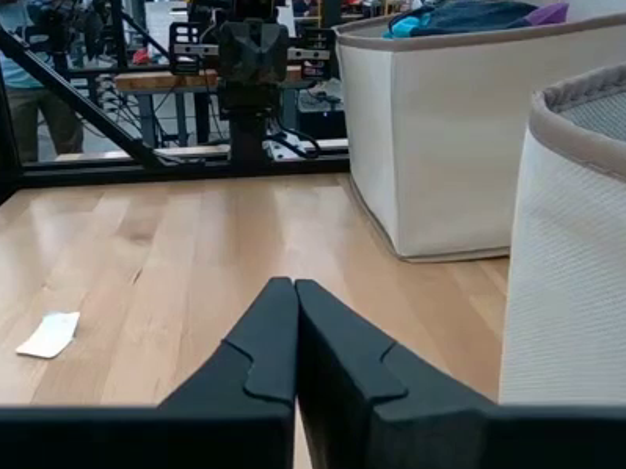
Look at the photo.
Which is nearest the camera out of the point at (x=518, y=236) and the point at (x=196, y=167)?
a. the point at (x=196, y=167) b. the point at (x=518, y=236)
b
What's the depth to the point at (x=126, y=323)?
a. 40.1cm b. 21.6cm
a
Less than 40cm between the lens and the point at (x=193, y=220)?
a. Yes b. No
b
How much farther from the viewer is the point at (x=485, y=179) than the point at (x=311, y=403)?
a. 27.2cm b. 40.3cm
b
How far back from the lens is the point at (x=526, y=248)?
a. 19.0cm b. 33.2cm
a
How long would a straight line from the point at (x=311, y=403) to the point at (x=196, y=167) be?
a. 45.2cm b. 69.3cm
b
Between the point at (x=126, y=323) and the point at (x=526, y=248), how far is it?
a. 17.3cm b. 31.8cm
b
